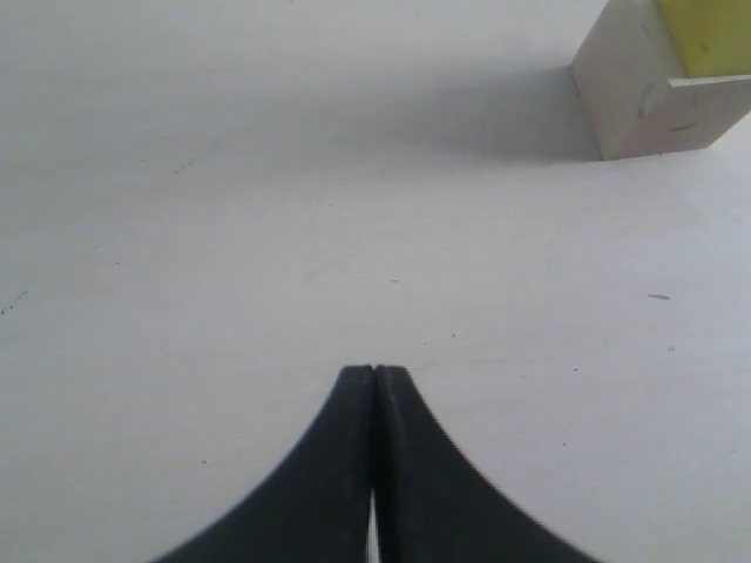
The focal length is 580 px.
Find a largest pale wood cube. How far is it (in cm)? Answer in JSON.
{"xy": [642, 102], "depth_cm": 34.4}
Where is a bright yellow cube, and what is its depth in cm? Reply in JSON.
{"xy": [710, 29], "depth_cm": 30.0}
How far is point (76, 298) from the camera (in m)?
0.329
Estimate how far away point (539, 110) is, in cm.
40.3
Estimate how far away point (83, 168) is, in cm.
35.8
